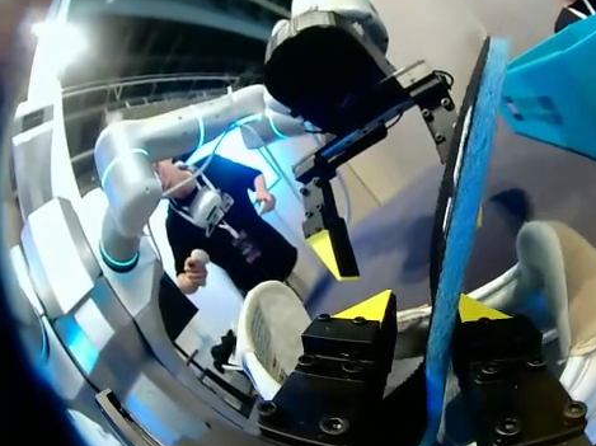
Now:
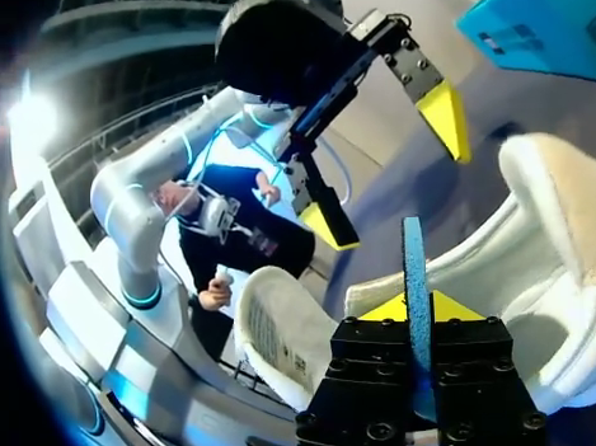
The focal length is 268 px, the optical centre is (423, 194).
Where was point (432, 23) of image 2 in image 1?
[460, 74]
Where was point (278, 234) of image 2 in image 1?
[263, 244]
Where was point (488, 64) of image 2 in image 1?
[505, 127]
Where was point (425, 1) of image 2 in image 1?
[459, 51]
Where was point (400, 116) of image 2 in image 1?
[409, 160]
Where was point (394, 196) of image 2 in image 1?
[388, 235]
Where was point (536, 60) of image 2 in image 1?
[553, 133]
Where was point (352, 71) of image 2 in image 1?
[388, 114]
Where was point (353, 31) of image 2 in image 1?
[399, 77]
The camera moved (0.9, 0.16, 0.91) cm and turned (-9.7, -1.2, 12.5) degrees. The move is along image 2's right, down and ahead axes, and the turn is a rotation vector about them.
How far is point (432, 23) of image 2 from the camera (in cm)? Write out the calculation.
Same point in image 1: (460, 74)
Lens distortion: too large to triangulate
Estimated depth ≈ 136.2 cm
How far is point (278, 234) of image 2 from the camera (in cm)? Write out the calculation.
Same point in image 1: (263, 244)
Lens distortion: too large to triangulate
Estimated depth ≈ 106.9 cm
